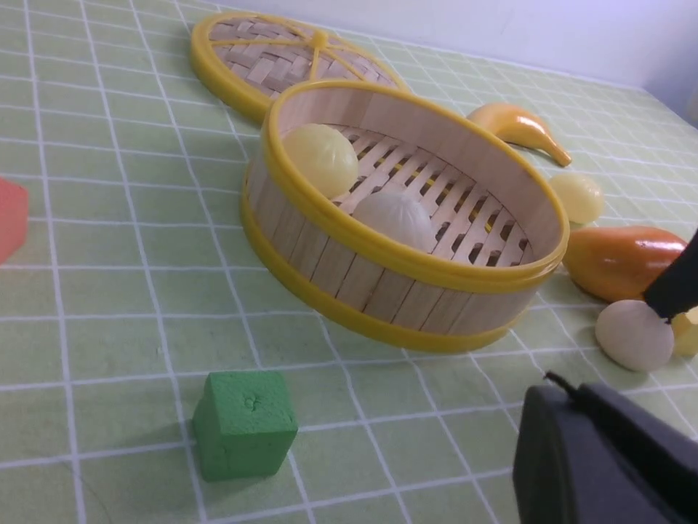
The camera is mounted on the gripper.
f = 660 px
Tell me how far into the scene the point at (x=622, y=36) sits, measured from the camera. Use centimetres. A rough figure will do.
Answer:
104
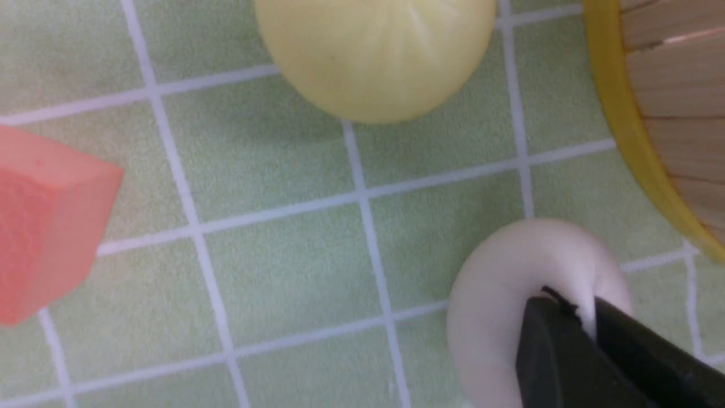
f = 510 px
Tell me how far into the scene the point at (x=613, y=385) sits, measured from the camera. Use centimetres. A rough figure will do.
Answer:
9
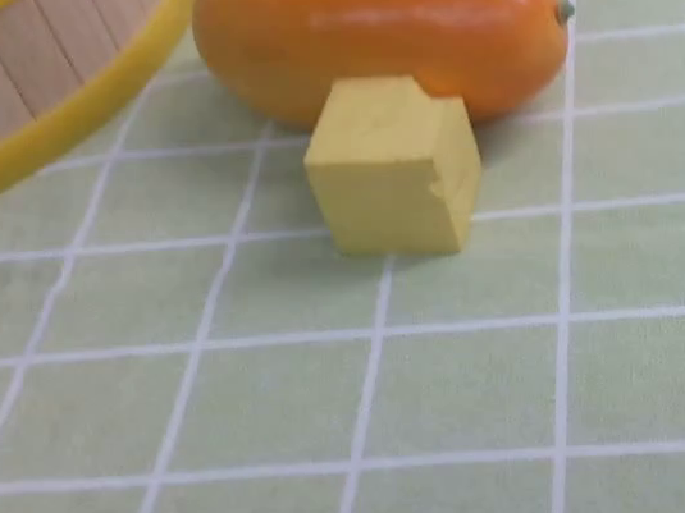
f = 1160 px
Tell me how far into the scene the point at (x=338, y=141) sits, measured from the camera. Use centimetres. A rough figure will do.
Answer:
32
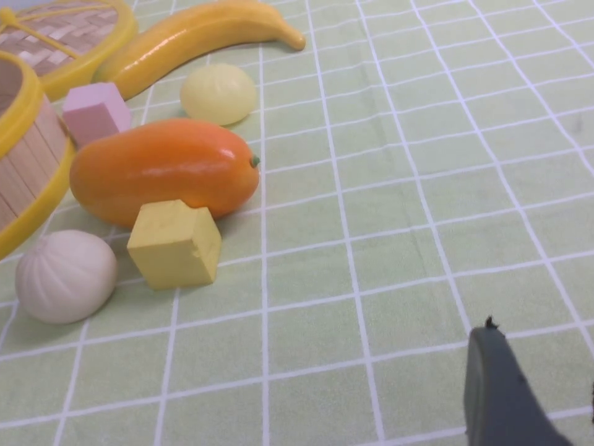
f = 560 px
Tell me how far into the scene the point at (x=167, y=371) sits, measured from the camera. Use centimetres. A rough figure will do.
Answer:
28
